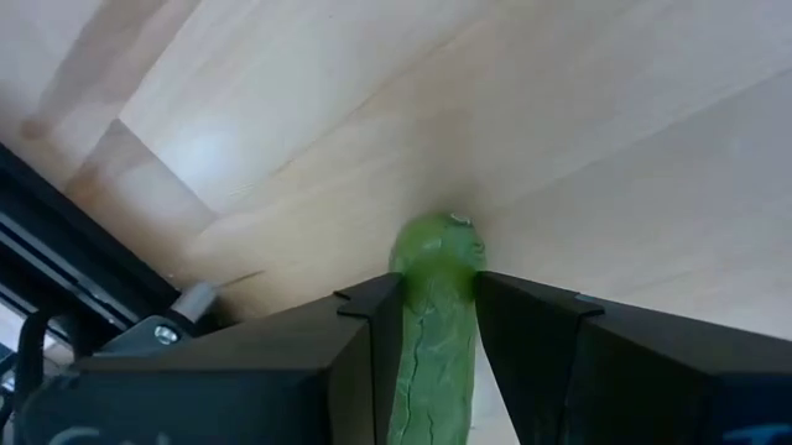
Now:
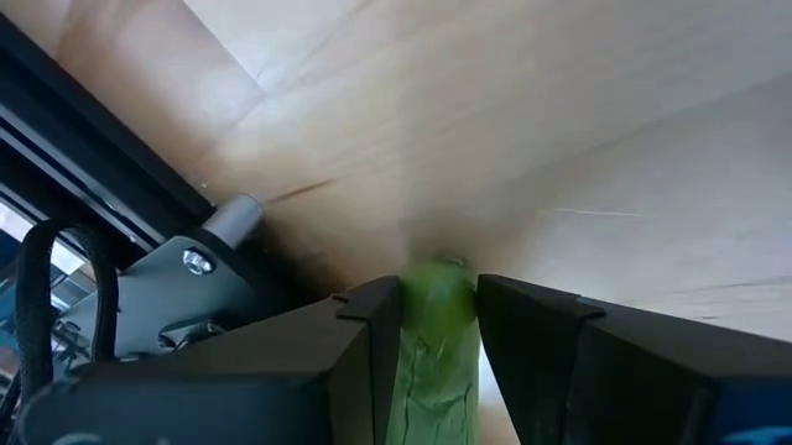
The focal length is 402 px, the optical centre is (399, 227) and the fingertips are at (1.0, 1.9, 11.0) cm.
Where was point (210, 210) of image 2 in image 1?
[176, 295]
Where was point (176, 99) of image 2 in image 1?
[154, 219]
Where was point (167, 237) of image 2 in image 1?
[142, 318]
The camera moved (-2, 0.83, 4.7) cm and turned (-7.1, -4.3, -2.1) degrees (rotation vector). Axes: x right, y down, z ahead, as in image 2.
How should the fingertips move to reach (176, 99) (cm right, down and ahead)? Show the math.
Same point in image 1: (154, 219)
Lens distortion: small
Without the rotation = (154, 219) rotated by (7.1, 4.3, 2.1) degrees = (193, 162)
Disparity in y = 162 − 99 = 63 px
Pixels from centre = 162 − 227 = -65 px
Depth = (focal length × move down − pixels from centre × move ahead) / disparity = (402 × 0.83 − (-65) × 4.7) / 63 = (333.66 − (-305.5)) / 63 = 639.16 / 63 = 10.1 cm
Right of the camera = (x − centre x) × depth / focal length = (176 − 399) × 10.1 / 402 = -5.6 cm
Down from the camera = (y − centre y) × depth / focal length = (99 − 227) × 10.1 / 402 = -3.2 cm
From the fingertips = (right, down, depth) − fingertips = (-5.6, -3.2, 10.1) − (1.0, 1.9, 11.0) = (-6.6, -5.1, -0.9) cm
Between the fingers? no
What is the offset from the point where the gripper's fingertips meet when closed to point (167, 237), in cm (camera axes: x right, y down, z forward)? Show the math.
Same point in image 1: (142, 318)
Lens distortion: small, but the parallax is too slight for a reliable depth
Depth by eye ≈ 12.5 cm
Right of the camera = (x − centre x) × depth / focal length = (167 − 399) × 12.5 / 402 = -7.2 cm
Down from the camera = (y − centre y) × depth / focal length = (237 − 227) × 12.5 / 402 = 0.3 cm
From the fingertips = (right, down, depth) − fingertips = (-7.2, 0.3, 12.5) − (1.0, 1.9, 11.0) = (-8.2, -1.6, 1.5) cm
Between the fingers? no
